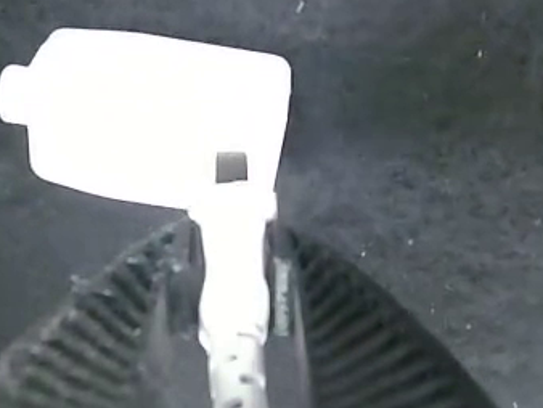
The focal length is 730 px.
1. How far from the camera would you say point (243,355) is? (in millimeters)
Roughly 118 millimeters from the viewpoint.
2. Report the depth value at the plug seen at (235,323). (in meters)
0.120 meters, roughly.
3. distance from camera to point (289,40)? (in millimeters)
I'd say 142 millimeters.
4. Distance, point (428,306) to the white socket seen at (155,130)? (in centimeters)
They're about 9.0 centimeters apart.
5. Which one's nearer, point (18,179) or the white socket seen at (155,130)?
The white socket seen at (155,130) is nearer the lens.
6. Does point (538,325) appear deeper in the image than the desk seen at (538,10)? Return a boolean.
true
